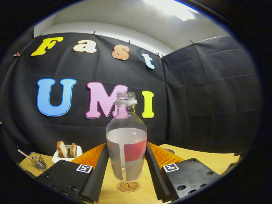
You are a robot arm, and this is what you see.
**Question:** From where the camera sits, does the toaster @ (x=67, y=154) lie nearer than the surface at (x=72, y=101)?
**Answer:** yes

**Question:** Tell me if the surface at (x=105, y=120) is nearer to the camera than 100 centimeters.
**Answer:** yes

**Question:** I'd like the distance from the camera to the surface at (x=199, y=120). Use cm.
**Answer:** 83.4 centimeters

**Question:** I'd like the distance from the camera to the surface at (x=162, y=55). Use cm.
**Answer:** 138.5 centimeters

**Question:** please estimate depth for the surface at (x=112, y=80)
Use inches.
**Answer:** 28.0 inches

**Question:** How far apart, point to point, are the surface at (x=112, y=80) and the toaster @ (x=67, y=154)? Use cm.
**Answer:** 65.2 centimeters

